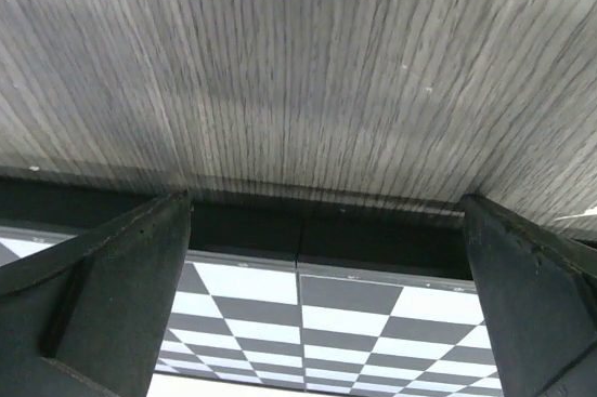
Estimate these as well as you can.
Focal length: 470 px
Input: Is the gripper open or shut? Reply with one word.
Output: Open
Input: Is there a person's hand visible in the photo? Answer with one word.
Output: No
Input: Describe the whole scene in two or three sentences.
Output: A grey surface with a streaky wood-grain pattern fills the upper part of the view. Below it are a dark band and two side-by-side panels with a black and white checkered pattern. Two dark gripper fingers reach in from the left and right edges.
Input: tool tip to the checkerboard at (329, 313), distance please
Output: 6.7 cm.
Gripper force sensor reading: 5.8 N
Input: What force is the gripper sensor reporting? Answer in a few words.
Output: 5.8 N
